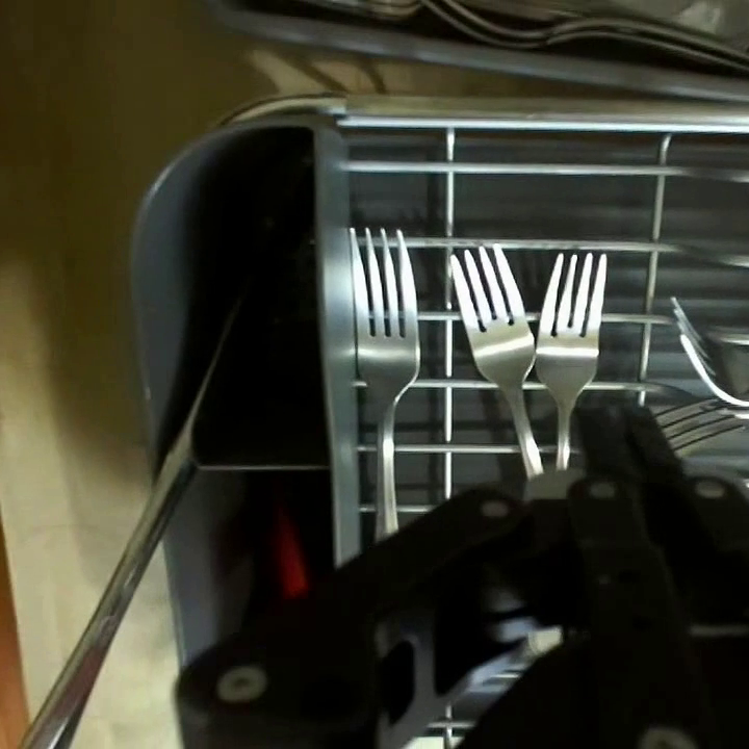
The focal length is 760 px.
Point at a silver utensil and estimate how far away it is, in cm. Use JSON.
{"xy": [500, 339], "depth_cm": 33.0}
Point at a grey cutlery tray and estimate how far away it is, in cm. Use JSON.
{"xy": [602, 71], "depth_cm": 30.8}
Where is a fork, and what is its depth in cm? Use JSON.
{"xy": [380, 279], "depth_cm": 31.8}
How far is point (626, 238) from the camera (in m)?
0.325
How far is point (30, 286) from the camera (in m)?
0.362
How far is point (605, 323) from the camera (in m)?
0.339
